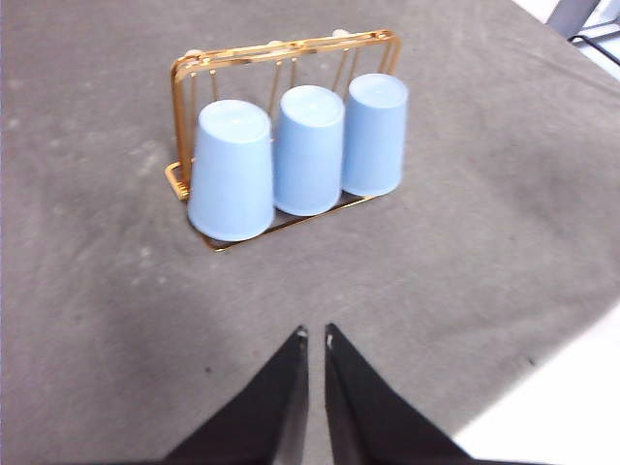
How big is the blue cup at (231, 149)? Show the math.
Actual size ≈ 12.8 cm
Edge pixels: (231, 100), (231, 240)
Apparent size = 240 − 100 = 140 px
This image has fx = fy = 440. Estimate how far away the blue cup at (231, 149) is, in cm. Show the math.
Depth = focal length × actual size ÷ apparent size = 440 × 12.8 ÷ 140 = 40.2 cm
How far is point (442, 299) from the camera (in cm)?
47.8
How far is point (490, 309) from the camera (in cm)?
48.3
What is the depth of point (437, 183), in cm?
58.6
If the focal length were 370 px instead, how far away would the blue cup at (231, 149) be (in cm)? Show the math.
Depth = focal length × actual size ÷ apparent size = 370 × 12.8 ÷ 140 = 33.8 cm
